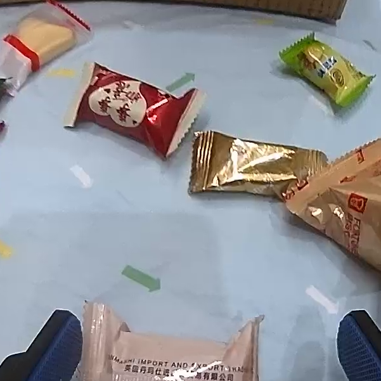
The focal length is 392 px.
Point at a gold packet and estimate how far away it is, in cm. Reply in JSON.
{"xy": [249, 163], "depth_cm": 15.9}
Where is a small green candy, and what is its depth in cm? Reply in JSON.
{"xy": [325, 71], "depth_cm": 17.7}
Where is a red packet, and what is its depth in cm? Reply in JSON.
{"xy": [135, 106], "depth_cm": 15.5}
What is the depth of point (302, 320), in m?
0.138
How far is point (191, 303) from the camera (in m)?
0.140
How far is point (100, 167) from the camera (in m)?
0.162
